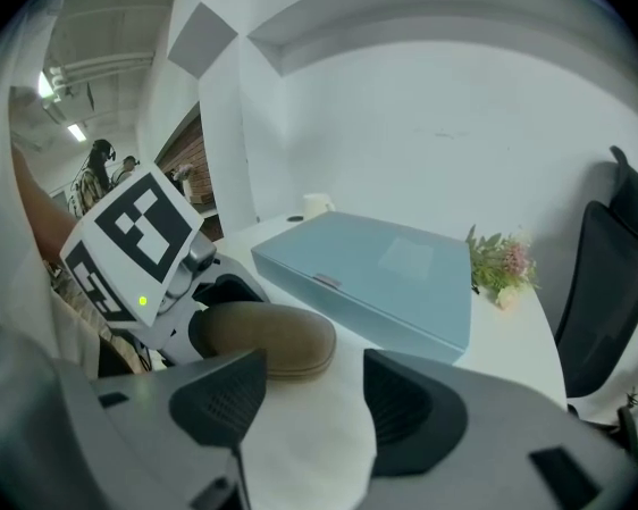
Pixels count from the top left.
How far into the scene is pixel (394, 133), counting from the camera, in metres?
About 0.439 m.
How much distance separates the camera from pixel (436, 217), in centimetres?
About 46.7 cm.
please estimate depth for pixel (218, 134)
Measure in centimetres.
About 61.5 cm.
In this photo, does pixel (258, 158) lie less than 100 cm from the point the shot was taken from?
Yes.
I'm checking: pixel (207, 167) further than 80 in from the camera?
No.
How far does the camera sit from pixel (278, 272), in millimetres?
About 263 mm.
